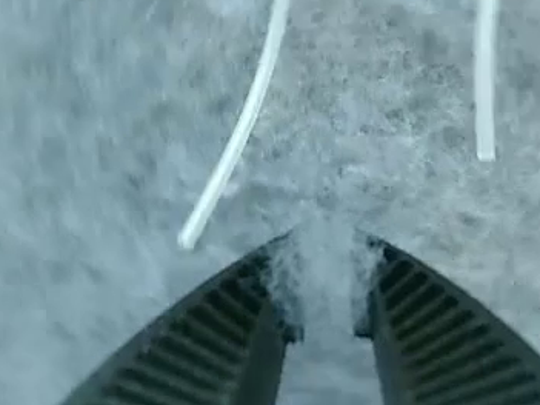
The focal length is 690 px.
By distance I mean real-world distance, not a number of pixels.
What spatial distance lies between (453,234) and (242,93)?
0.06 meters

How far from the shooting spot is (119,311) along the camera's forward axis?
16.8cm

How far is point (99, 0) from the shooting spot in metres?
0.17

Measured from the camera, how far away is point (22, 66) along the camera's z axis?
0.18 metres

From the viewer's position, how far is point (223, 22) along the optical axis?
157 mm

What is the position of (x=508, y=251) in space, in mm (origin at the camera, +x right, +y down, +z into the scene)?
(46, 10, 133)

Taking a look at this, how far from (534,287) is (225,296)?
6.0 centimetres

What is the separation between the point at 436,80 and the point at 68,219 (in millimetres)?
94

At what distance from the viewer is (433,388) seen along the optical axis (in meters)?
0.09

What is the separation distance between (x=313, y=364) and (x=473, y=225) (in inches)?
1.75

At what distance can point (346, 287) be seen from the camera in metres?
0.12

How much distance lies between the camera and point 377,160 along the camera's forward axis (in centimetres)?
14.3

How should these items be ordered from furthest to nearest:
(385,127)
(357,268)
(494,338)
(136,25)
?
(136,25), (385,127), (357,268), (494,338)

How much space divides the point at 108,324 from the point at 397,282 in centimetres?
8.1

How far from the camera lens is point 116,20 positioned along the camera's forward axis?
0.553ft

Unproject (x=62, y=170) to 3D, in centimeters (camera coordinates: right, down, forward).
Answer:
(-5.0, -0.8, 17.4)

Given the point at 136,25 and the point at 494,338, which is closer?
the point at 494,338

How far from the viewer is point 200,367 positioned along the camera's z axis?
0.10 metres

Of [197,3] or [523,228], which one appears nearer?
[523,228]

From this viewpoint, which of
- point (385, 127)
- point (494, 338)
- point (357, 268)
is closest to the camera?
point (494, 338)

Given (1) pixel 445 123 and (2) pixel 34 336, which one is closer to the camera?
(1) pixel 445 123

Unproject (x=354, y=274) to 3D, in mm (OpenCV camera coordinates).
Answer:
(15, 12, 120)
